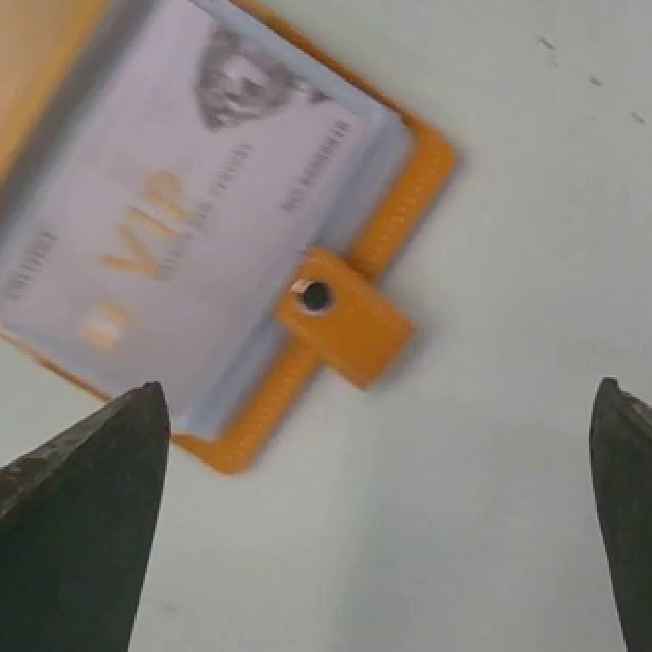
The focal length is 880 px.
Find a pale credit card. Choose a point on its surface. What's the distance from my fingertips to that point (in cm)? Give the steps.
Where the fingertips would meet: pixel (375, 407), depth: about 14.9 cm
Pale credit card: pixel (133, 276), depth: about 20.7 cm
Ahead = object depth - fingertip depth = 20.7 - 14.9 = 5.8 cm
Right of the fingertips: about -5.8 cm
Down from the fingertips: about -2.4 cm
Total distance = sqrt(ahead^2 + right^2 + down^2) = sqrt(5.8^2 + (-5.8)^2 + (-2.4)^2) = 8.5 cm
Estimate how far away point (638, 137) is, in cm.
23.3
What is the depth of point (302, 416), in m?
0.233
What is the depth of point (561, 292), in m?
0.237
